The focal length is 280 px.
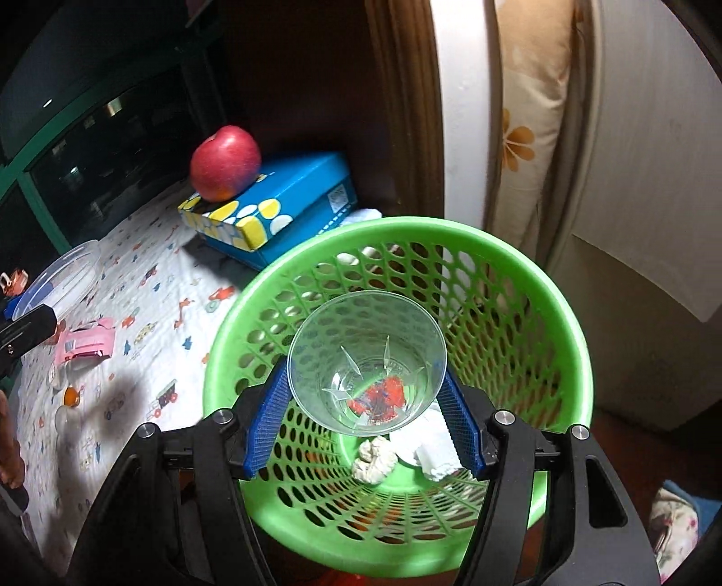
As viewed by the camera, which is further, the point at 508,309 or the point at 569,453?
the point at 508,309

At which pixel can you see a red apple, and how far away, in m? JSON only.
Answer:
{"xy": [226, 162], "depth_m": 0.247}

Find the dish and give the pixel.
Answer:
(59,280)

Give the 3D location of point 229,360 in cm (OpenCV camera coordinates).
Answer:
(-10.0, 5.2, 18.6)

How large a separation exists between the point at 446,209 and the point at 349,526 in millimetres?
447

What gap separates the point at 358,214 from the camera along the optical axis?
0.34 meters

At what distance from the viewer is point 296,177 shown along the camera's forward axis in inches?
10.55

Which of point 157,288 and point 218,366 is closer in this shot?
point 218,366

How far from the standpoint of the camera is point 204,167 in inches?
9.49

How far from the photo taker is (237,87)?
0.34 m

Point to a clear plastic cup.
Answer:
(368, 356)

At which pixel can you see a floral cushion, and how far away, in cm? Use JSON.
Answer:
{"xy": [528, 135], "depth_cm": 37.8}

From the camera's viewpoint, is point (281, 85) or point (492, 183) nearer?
point (281, 85)

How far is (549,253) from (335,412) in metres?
0.77

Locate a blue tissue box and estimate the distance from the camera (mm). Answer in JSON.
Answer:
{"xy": [280, 212], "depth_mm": 257}

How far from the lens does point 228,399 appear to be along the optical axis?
0.17 meters

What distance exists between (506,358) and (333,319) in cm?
19.2

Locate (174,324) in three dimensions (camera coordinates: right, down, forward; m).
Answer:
(-0.241, 0.043, 0.296)

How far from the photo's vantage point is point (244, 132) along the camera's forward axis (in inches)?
10.14

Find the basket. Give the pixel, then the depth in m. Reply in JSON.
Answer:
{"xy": [519, 280], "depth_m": 0.198}

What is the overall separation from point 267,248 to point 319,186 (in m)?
0.09

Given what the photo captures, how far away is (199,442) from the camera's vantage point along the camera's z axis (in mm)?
59

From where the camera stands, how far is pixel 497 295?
22.9cm
